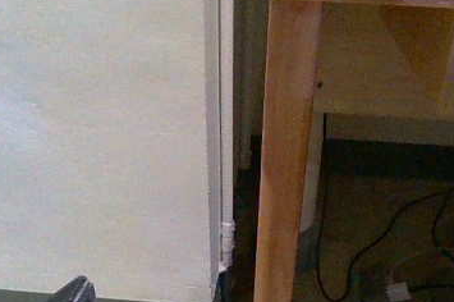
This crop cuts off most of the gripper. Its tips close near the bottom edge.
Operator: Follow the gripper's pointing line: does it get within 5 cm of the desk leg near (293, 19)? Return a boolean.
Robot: true
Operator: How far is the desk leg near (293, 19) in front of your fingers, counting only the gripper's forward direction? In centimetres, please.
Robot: about 30.3 cm
